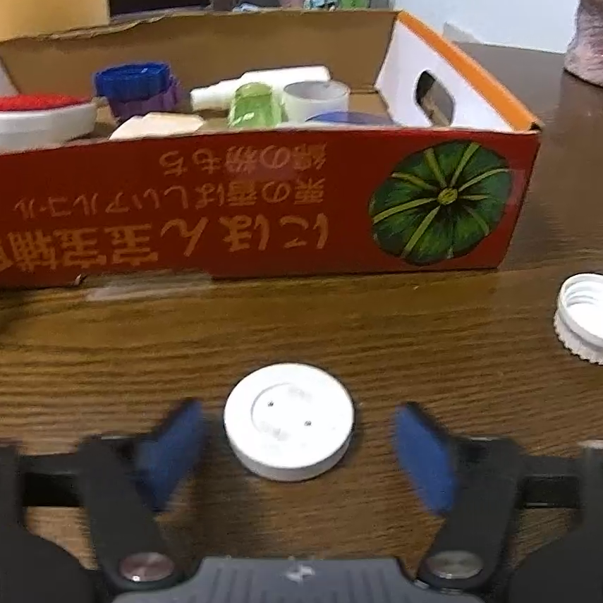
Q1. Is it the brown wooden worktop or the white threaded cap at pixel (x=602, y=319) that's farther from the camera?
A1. The brown wooden worktop is further.

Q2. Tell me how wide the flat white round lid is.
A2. I'd estimate 0.040 m.

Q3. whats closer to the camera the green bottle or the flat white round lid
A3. That would be the flat white round lid.

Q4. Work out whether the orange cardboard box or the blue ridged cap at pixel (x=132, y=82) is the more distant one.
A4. I'd go with the blue ridged cap.

